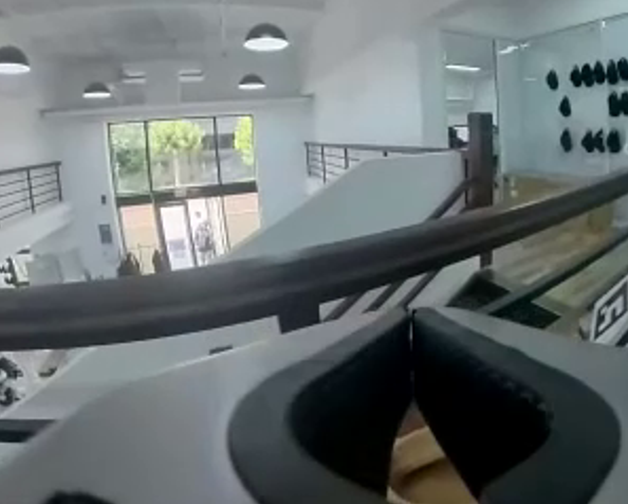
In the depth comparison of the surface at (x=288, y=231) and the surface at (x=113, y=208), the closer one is the surface at (x=288, y=231).
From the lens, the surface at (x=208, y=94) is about 5.83 metres away.
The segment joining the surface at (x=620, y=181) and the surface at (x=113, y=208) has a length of 8.60 metres.
